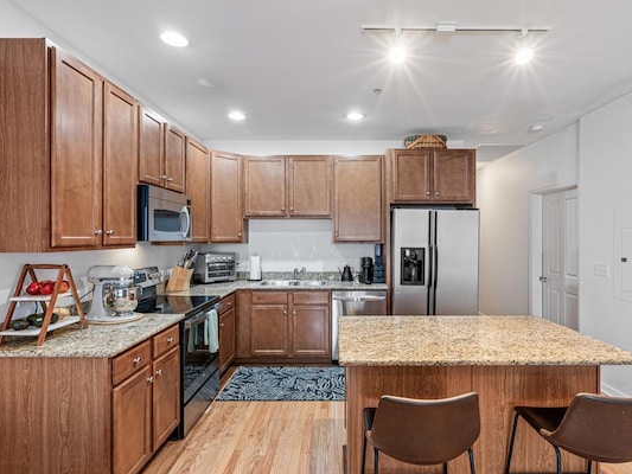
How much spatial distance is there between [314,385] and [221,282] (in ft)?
5.59

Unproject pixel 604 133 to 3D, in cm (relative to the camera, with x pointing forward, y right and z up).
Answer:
(328, 270, 97)

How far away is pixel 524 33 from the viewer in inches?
84.4

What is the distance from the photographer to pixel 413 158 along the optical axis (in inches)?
161

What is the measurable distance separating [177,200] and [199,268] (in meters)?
1.41

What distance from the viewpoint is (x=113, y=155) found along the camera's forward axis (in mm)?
2389

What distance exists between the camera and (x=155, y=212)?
9.26 ft

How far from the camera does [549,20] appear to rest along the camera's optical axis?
2.06m

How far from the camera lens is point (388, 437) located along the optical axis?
141 cm

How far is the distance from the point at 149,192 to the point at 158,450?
1769 mm

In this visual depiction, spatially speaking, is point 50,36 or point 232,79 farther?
point 232,79

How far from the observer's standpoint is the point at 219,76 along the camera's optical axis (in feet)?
9.64

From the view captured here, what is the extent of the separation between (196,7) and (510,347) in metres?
2.44

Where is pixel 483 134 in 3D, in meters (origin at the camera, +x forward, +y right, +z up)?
(4.29, 2.01, 1.23)

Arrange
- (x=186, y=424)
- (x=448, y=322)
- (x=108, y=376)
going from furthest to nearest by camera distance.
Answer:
(x=186, y=424) → (x=448, y=322) → (x=108, y=376)

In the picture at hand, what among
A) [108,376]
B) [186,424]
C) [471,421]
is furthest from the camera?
[186,424]

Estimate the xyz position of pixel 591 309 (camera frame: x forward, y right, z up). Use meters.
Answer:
(3.41, 2.69, -0.71)

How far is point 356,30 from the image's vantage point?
2238 millimetres

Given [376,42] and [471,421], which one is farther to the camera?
[376,42]

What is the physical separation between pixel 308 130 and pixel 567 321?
374 centimetres

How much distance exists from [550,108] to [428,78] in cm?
146

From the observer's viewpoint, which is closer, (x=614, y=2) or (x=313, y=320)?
(x=614, y=2)

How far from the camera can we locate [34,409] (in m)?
1.86
